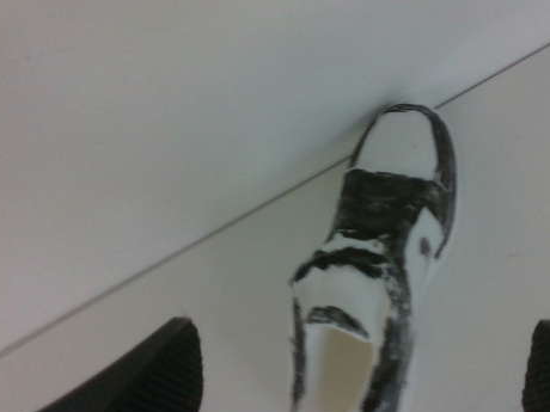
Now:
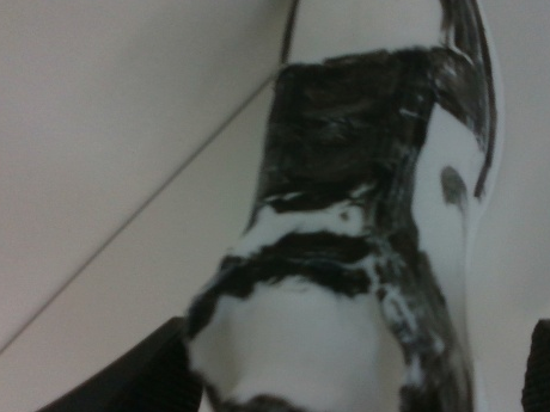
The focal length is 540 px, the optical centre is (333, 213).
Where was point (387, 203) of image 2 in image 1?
[395, 244]
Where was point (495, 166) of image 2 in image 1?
[448, 245]
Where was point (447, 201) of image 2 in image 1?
[421, 252]
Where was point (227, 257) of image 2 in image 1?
[318, 250]
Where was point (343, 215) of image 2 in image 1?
[375, 244]
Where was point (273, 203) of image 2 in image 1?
[342, 232]
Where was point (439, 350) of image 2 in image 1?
[405, 308]
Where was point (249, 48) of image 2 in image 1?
[327, 149]
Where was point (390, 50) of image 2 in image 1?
[408, 176]
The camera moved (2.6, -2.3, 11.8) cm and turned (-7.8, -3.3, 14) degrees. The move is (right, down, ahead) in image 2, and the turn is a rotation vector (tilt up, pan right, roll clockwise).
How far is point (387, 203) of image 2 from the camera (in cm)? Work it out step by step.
Match in image 1: (395, 244)
Lens distortion: small
With the camera's turn undone = (395, 244) rotated by (7.8, 3.3, -14) degrees = (423, 151)
Disparity in y = 151 - 203 = -52 px
Pixels from centre = 151 - 213 = -62 px
Depth = (focal length * move down - pixels from centre * move ahead) / disparity = (540 * (-2.3) - (-62) * 11.8) / (-52) = (-1242 - (-731.6)) / (-52) = -510.4 / (-52) = 9.8 cm
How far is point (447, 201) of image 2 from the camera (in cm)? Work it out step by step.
Match in image 1: (421, 252)
Lens distortion: small
With the camera's turn undone = (421, 252) rotated by (7.8, 3.3, -14) degrees = (451, 153)
Disparity in y = 153 - 201 = -48 px
Pixels from centre = 153 - 213 = -60 px
Depth = (focal length * move down - pixels from centre * move ahead) / disparity = (540 * (-2.3) - (-60) * 11.8) / (-48) = (-1242 - (-708)) / (-48) = -534 / (-48) = 11.1 cm
